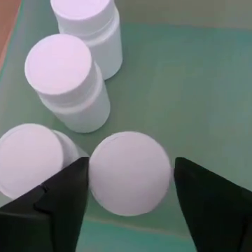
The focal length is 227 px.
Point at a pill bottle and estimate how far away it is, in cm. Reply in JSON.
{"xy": [130, 172], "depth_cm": 9.8}
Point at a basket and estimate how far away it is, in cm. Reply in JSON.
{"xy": [242, 105], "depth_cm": 17.2}
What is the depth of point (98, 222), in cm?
15.8
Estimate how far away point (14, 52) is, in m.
0.208
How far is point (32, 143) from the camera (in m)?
0.104
